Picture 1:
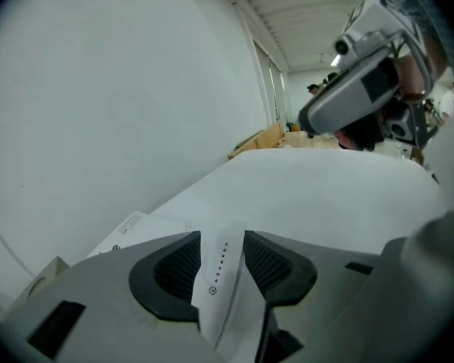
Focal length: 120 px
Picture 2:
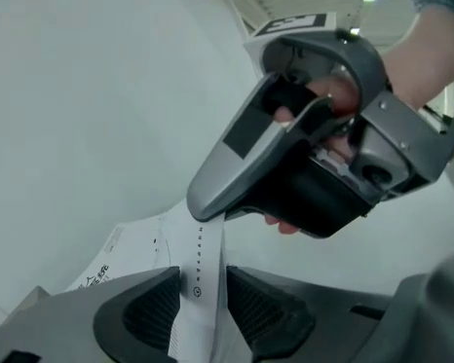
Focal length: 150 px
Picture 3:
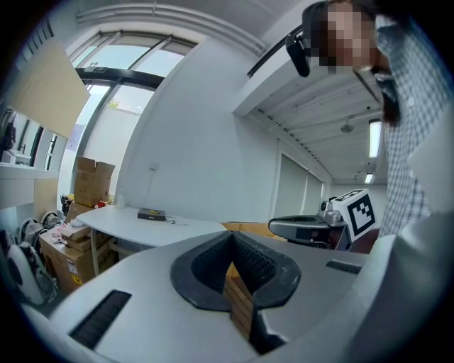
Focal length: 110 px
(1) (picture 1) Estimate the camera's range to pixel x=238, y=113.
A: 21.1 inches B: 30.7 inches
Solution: B
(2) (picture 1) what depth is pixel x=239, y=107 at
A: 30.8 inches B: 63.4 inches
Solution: A
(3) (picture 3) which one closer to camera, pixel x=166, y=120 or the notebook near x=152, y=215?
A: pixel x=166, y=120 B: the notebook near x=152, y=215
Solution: B
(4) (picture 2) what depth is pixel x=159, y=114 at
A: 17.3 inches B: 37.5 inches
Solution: A
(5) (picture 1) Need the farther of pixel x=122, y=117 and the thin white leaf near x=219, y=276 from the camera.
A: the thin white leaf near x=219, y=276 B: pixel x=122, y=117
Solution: B
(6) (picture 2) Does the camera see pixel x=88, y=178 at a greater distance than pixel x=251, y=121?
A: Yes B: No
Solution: A
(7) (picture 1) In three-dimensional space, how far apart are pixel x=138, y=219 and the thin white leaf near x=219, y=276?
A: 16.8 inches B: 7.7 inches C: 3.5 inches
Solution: B
